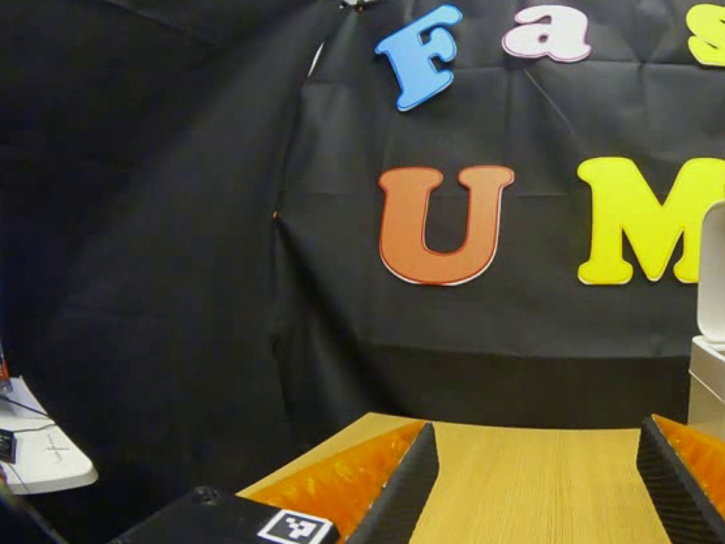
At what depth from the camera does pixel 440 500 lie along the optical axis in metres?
0.495

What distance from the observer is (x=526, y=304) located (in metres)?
0.766

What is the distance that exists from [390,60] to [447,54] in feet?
0.506

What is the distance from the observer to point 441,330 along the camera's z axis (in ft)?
2.732

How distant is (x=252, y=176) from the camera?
3.082ft

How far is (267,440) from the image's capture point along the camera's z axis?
0.935 meters

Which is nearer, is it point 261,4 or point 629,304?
point 629,304

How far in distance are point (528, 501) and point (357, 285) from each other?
0.600 metres

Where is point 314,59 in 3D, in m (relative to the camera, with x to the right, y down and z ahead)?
(-0.191, -0.639, 1.026)

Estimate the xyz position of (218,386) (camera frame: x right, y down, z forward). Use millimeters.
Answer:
(-344, 275, 865)

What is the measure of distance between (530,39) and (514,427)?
39.75 inches

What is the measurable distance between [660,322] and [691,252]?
179 mm

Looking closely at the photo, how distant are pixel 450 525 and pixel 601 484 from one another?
0.236 m

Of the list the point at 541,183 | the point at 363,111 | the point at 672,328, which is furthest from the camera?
the point at 363,111

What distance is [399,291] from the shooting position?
0.880 m

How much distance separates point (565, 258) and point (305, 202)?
1.980 ft

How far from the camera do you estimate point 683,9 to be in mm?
609

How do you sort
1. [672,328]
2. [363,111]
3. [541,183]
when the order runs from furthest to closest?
[363,111], [541,183], [672,328]

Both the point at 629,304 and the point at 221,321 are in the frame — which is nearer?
the point at 629,304

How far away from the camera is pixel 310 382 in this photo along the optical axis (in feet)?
3.166

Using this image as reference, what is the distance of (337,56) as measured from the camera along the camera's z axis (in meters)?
1.019

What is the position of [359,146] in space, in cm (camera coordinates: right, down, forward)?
(-2.4, -33.0, 96.2)

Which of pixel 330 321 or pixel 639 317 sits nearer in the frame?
pixel 639 317
